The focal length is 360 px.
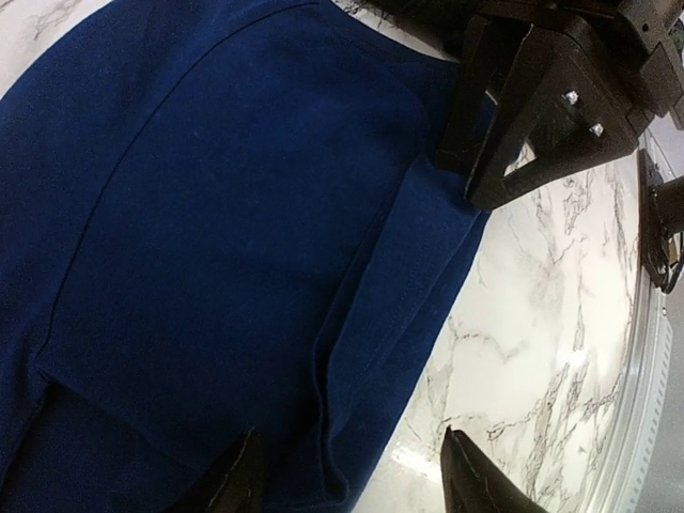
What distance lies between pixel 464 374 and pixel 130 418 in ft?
0.481

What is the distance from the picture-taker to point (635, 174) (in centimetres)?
32.2

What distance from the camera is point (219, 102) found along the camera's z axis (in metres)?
0.140

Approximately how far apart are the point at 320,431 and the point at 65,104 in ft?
0.533

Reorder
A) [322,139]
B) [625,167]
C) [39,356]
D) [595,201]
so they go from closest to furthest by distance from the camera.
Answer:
[39,356] < [322,139] < [595,201] < [625,167]

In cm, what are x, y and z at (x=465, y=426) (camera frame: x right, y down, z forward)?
(5.7, 8.0, 15.8)

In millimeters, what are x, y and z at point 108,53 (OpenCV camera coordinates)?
(-105, -91, 115)

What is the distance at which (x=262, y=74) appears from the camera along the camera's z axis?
0.152 metres

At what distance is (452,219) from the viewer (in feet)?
0.522

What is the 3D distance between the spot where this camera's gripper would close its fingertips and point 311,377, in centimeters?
3.6

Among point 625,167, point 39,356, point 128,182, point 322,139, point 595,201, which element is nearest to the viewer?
point 39,356

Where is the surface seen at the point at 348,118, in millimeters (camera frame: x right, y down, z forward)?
(0, -68, 159)

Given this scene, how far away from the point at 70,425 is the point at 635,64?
234 mm

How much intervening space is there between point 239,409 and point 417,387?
79 millimetres

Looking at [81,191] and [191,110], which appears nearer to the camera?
[81,191]

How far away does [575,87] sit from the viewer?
0.316 ft

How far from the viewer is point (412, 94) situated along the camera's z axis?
0.173 meters

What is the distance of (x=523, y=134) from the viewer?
0.383ft

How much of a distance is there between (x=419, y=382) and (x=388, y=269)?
0.179ft

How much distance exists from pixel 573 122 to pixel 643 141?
1.436 ft

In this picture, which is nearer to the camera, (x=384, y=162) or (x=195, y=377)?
(x=195, y=377)

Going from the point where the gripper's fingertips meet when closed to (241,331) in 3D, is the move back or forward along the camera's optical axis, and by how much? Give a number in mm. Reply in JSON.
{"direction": "forward", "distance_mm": 26}

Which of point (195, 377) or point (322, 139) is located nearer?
point (195, 377)

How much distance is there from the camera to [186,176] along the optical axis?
129 mm

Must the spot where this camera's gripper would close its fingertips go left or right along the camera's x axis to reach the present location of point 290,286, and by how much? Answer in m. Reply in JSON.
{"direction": "left", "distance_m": 0.022}

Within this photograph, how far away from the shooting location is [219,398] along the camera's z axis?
0.111 meters

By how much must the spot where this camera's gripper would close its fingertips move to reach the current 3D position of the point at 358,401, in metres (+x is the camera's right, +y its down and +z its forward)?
(0.003, -0.001, 0.037)
